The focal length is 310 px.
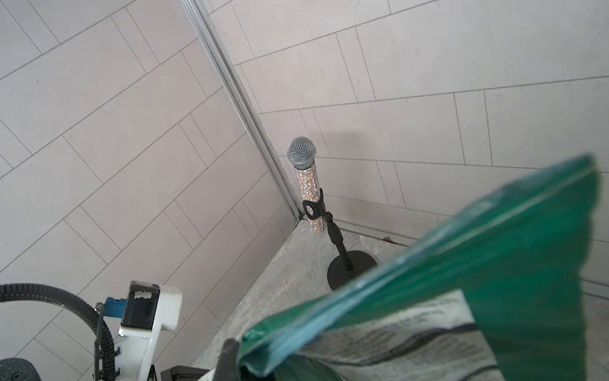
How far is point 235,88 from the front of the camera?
2.450 feet

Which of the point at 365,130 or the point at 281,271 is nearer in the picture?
the point at 365,130

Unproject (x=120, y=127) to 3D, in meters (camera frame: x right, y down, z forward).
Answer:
(-0.389, -0.123, 0.580)

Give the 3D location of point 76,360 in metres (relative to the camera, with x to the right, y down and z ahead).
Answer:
(-0.475, 0.333, 0.574)

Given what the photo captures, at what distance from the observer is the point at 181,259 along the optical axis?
72.5 cm

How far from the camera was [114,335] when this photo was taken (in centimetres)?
24.1

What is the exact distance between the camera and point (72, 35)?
495mm

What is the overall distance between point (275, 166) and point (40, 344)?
25.76 inches

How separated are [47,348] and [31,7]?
60.1 cm

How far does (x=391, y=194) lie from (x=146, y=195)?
0.535 m

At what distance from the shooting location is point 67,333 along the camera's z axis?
1.817 feet

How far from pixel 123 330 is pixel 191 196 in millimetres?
514

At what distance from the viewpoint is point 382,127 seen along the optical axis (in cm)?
58.8

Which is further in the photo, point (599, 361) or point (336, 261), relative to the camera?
point (336, 261)

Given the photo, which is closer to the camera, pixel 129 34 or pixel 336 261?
pixel 129 34

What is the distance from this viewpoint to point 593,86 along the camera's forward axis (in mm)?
405

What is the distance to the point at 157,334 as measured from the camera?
0.795 ft
